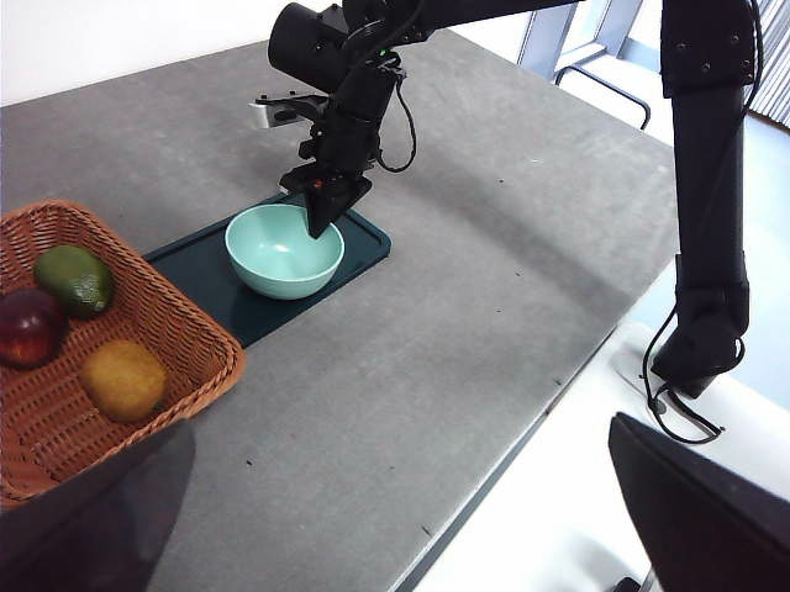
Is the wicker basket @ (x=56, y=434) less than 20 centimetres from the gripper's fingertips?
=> No
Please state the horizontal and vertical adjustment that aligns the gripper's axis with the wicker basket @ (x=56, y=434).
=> Left by 28.3 centimetres and down by 19.4 centimetres
